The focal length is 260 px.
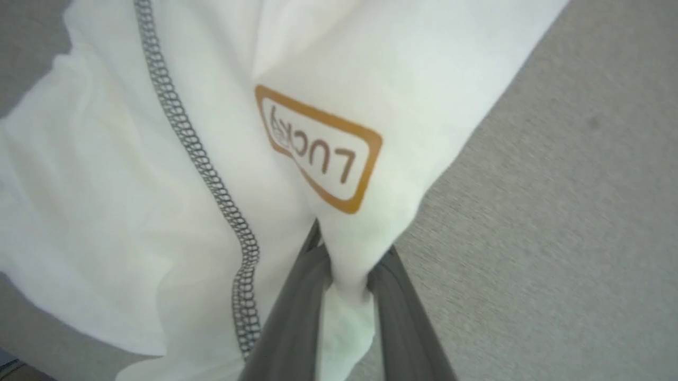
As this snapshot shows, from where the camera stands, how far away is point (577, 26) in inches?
5.63

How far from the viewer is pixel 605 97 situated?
14.4 centimetres

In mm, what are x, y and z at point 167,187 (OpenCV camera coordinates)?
(-74, -1, 111)

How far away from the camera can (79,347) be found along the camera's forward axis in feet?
0.389

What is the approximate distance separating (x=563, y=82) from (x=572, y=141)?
0.033 meters

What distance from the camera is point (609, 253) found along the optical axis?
14.7 centimetres

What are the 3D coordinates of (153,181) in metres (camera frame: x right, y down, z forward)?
(-0.080, -0.003, 0.110)

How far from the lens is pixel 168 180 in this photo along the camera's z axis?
4.35 inches

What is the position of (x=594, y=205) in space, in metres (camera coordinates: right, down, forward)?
(0.145, 0.009, 0.144)

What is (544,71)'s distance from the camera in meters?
0.139

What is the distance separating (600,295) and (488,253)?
3.20 inches

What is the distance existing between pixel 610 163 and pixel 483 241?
91mm

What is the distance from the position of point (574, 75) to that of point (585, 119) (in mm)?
25

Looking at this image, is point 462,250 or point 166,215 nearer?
point 166,215

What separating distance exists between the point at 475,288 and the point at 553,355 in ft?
0.226

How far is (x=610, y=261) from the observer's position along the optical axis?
0.485ft

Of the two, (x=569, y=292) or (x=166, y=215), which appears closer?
(x=166, y=215)

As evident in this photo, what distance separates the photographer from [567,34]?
0.465 ft

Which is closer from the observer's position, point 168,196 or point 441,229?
point 168,196

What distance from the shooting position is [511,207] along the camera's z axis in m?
0.138

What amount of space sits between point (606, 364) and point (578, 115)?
155mm
